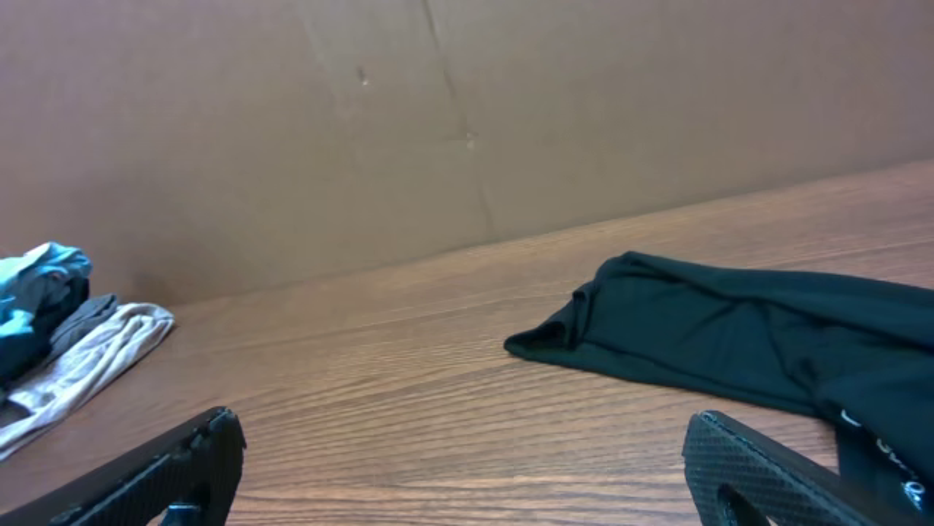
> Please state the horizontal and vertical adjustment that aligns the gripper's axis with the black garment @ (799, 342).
Right: 22.0 cm and down: 10.6 cm
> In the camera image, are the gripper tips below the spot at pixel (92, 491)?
No
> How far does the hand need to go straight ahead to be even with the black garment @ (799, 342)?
18.8 cm
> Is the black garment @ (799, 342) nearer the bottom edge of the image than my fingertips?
No
